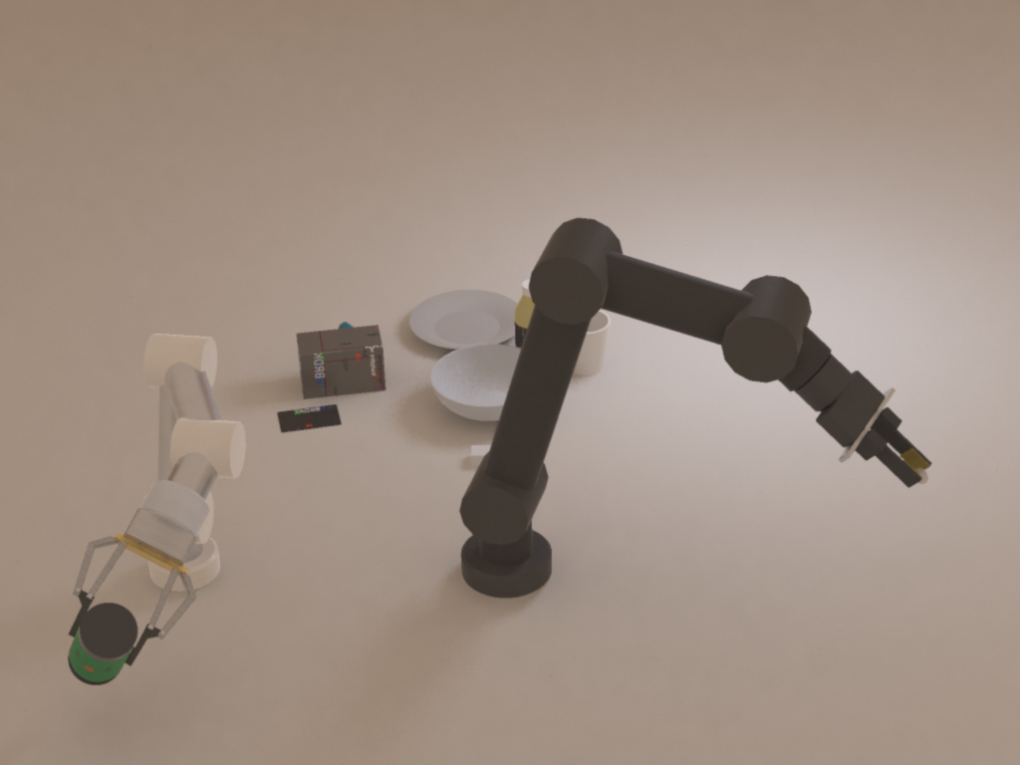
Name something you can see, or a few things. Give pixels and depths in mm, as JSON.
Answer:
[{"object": "plate", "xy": [464, 319], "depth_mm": 3196}, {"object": "bottle", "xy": [103, 643], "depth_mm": 2305}]

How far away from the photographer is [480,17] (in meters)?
4.182

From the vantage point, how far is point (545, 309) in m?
2.391

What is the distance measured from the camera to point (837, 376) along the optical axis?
2.390 meters

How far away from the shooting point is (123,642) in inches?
91.00

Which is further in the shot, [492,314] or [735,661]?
[492,314]

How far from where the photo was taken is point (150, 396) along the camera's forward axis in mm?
3042

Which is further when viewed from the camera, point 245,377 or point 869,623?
point 245,377

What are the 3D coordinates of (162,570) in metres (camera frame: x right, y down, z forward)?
(-0.436, 0.236, 2.644)

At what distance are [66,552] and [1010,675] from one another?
120.1cm

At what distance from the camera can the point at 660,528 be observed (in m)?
2.746

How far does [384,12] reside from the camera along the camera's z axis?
4.215 meters

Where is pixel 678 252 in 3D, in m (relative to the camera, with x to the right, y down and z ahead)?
(0.270, -0.208, 3.362)

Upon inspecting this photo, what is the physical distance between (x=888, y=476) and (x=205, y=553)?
2.998 ft

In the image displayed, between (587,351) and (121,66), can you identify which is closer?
(587,351)

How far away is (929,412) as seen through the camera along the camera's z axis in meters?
2.958

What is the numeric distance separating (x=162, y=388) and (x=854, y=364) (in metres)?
1.044

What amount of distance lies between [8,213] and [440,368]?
943 mm
